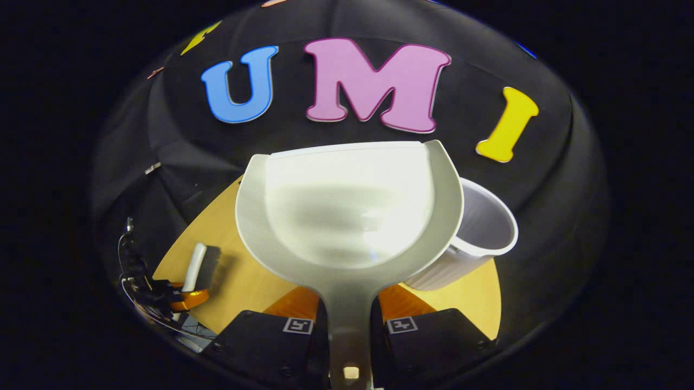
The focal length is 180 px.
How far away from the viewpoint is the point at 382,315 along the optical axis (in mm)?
76

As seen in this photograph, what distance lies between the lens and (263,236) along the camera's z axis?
13.6cm

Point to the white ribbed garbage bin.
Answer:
(480, 238)

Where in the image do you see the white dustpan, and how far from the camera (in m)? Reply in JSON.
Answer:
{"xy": [347, 211], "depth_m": 0.159}

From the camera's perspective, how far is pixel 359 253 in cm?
14.2

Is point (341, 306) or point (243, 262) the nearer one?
point (341, 306)

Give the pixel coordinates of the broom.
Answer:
(200, 266)

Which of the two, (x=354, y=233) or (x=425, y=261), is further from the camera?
(x=354, y=233)

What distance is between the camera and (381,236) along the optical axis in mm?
146

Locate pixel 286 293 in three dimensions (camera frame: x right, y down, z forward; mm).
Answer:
(-108, 187, 249)

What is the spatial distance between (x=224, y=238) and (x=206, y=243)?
59 millimetres

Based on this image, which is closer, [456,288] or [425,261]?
[425,261]

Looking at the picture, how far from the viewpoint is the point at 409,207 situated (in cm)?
15.1

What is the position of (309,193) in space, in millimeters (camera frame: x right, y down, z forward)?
(-37, -6, 169)

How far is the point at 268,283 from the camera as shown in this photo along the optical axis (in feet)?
0.85

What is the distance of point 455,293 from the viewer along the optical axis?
0.802ft

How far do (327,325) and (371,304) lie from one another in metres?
0.03

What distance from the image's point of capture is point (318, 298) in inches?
3.86

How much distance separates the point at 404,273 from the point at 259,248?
109mm

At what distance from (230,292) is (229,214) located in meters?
0.24
